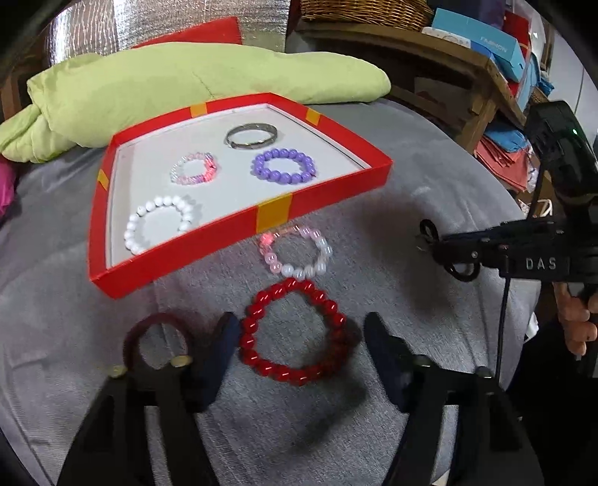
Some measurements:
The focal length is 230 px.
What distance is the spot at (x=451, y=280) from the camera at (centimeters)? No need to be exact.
16 cm.
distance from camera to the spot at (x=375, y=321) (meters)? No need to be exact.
0.11 m.
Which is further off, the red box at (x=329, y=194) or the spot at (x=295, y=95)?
The spot at (x=295, y=95).
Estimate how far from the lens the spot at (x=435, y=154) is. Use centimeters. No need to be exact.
31 cm.
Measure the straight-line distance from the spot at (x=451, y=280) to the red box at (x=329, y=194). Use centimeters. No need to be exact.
12 cm.
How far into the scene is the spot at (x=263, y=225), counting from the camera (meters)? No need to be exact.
0.16 m.
